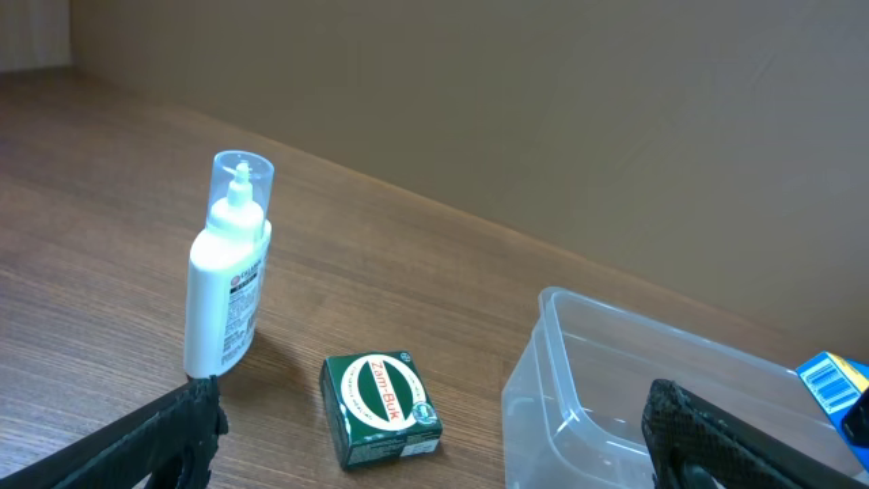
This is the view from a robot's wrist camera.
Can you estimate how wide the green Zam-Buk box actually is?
About 2.4 inches

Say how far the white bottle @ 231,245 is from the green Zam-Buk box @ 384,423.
About 5.2 inches

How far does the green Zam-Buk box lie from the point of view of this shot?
About 10.2 inches

